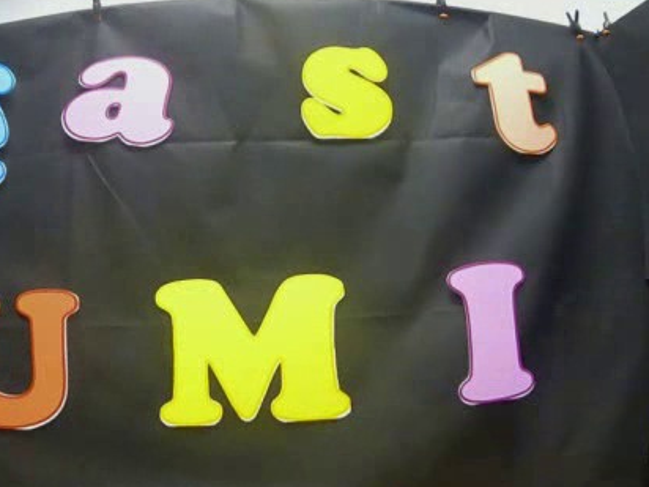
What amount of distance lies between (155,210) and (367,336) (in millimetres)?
465

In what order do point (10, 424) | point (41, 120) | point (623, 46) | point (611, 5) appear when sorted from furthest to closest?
point (611, 5), point (623, 46), point (41, 120), point (10, 424)

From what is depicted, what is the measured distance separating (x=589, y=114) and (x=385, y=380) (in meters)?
0.869

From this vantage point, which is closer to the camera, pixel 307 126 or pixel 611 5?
pixel 307 126

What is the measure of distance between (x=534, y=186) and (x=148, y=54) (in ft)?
2.817

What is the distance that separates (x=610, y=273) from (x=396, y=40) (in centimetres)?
72.7

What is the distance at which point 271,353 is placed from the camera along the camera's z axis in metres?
0.852

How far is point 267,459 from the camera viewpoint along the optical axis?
79.7 cm

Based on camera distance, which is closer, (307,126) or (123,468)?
(123,468)

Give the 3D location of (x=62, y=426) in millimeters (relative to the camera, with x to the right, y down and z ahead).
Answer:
(-457, 360, 742)

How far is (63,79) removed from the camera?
35.12 inches

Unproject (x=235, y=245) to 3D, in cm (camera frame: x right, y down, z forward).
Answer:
(-15.9, 0.2, 89.3)

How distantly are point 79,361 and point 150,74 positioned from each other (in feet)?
2.127

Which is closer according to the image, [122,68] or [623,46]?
[122,68]

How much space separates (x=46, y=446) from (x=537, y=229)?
105.4cm

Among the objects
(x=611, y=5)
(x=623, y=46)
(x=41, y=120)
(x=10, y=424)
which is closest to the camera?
(x=10, y=424)

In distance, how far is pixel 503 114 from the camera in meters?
1.042

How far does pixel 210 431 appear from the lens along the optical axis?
0.793 m

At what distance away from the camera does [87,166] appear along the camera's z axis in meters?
0.867

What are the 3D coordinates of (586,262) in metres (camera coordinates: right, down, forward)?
(0.557, 0.030, 0.964)

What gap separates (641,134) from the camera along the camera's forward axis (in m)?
1.015

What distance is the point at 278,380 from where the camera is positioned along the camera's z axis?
84.7 cm

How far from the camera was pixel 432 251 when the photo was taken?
0.943 metres
